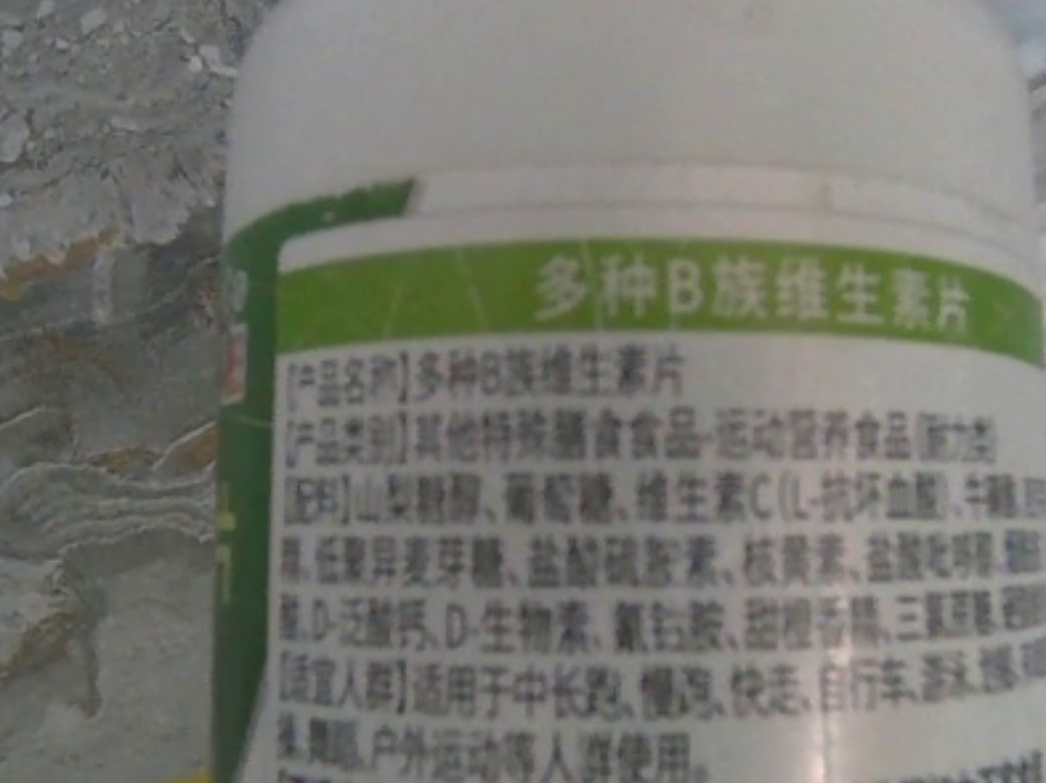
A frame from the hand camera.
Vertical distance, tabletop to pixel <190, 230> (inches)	0.0
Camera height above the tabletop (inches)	6.3
